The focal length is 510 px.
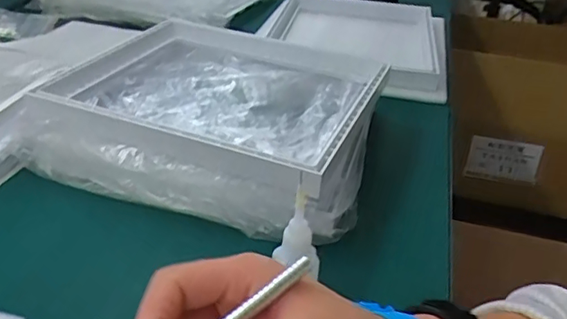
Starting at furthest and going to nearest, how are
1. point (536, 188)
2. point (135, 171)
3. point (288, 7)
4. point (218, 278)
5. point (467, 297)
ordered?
1. point (467, 297)
2. point (536, 188)
3. point (288, 7)
4. point (135, 171)
5. point (218, 278)

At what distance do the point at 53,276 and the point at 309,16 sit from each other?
0.64 m

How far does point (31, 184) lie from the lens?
509 millimetres

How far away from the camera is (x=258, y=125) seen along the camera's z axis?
23.03 inches

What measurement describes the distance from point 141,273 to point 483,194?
0.90 m

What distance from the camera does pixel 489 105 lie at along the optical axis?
959 mm

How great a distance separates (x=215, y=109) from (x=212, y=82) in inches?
1.55

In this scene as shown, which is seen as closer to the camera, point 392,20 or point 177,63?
point 177,63

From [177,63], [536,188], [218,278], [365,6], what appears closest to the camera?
[218,278]

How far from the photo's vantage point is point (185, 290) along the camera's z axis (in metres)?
0.23

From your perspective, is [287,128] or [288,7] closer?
[287,128]

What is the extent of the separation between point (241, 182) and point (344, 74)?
8.95 inches

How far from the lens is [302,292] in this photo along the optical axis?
0.24m

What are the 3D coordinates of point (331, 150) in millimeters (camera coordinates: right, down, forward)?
(43, -8, 465)

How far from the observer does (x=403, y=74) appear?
673 millimetres

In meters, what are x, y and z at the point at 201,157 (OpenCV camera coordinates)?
(-0.075, -0.001, 0.470)

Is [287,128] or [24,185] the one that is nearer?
[24,185]

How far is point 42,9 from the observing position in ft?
3.02

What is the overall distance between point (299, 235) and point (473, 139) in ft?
2.47

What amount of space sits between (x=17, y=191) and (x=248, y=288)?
35.6cm

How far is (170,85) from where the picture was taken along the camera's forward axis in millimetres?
614

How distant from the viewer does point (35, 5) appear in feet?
3.08

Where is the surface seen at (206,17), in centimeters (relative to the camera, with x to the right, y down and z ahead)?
(-12.3, -22.9, 83.0)
